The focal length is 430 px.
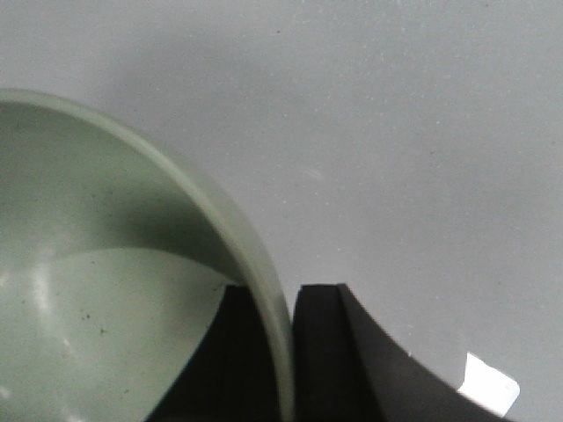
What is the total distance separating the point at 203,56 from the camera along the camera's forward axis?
0.696 feet

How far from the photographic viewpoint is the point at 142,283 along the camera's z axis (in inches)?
6.00

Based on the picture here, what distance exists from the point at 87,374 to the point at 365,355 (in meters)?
0.108

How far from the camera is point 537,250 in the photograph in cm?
17.2

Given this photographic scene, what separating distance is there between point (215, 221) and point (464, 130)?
10.8cm

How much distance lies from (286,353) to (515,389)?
13.2 centimetres

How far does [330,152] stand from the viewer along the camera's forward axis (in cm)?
19.4

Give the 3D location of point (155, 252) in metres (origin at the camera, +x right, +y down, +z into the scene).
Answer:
(-0.044, 0.018, 0.153)

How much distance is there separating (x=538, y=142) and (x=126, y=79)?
0.629 feet

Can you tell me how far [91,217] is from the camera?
150 millimetres

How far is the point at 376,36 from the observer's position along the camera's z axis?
190mm

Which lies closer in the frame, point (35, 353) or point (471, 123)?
point (35, 353)

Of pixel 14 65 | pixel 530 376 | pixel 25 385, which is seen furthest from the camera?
pixel 14 65

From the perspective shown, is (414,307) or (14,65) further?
(14,65)

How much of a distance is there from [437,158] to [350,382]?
0.126 m

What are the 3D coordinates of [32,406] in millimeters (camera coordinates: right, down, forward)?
(-81, 68, 143)

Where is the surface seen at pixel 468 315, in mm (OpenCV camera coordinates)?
(78, 47, 179)

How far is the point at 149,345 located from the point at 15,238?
0.192 ft

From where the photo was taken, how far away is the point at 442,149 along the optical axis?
18.2cm

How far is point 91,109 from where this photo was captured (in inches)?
9.01

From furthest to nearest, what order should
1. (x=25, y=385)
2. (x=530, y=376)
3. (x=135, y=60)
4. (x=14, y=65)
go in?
(x=14, y=65) > (x=135, y=60) > (x=530, y=376) > (x=25, y=385)

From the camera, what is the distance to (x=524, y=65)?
0.570ft
